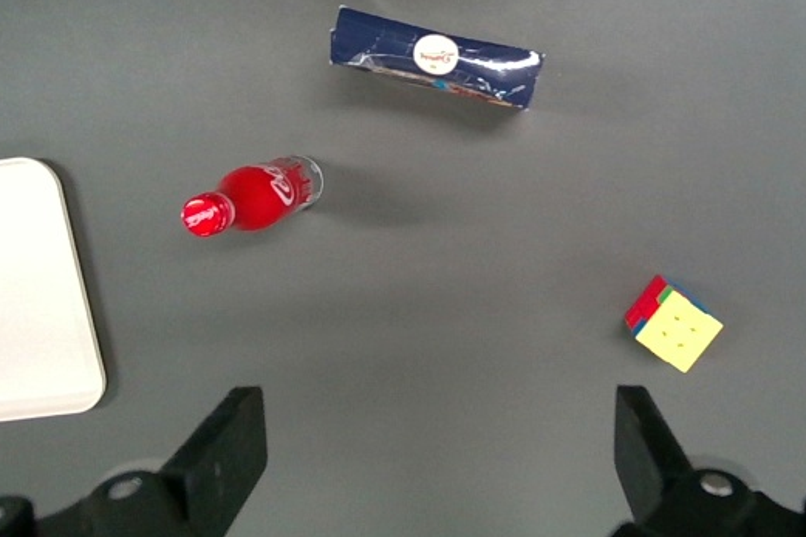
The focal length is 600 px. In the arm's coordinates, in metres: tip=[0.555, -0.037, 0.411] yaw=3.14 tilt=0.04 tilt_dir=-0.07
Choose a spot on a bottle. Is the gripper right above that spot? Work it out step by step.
Bottle: at (252, 198)
Spot straight below the gripper: (479, 192)
Gap right in the image ≈ -0.166 m
Gap up in the image ≈ 0.015 m
Image right, in the arm's axes = (cos(yaw), sin(yaw)) = (cos(3.14), sin(3.14)) = (-1.000, 0.002)
Image up, in the arm's axes = (-sin(yaw), cos(yaw)) = (-0.002, -1.000)
Move = gap right × image right + gap up × image up = -0.166 × (-1.000, 0.002) + 0.015 × (-0.002, -1.000) = (0.166, -0.015) m
Target = tip + move = (0.555, -0.037) + (0.166, -0.015) = (0.721, -0.052) m
Distance to move = √(0.166² + (-0.015)²) = 0.167 m
Lined up (within 0.02 m)? 0.167 ≥ 0.02, so no
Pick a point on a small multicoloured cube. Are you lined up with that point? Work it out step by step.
Small multicoloured cube: at (669, 322)
Spot straight below the gripper: (479, 192)
Gap right in the image ≈ 0.167 m
Gap up in the image ≈ -0.113 m
Image right, in the arm's axes = (cos(yaw), sin(yaw)) = (cos(3.14), sin(3.14)) = (-1.000, 0.002)
Image up, in the arm's axes = (-sin(yaw), cos(yaw)) = (-0.002, -1.000)
Move = gap right × image right + gap up × image up = 0.167 × (-1.000, 0.002) + (-0.113) × (-0.002, -1.000) = (-0.167, 0.113) m
Target = tip + move = (0.555, -0.037) + (-0.167, 0.113) = (0.388, 0.076) m
Distance to move = √((-0.167)² + 0.113²) = 0.202 m
Lined up (within 0.02 m)? 0.202 ≥ 0.02, so no
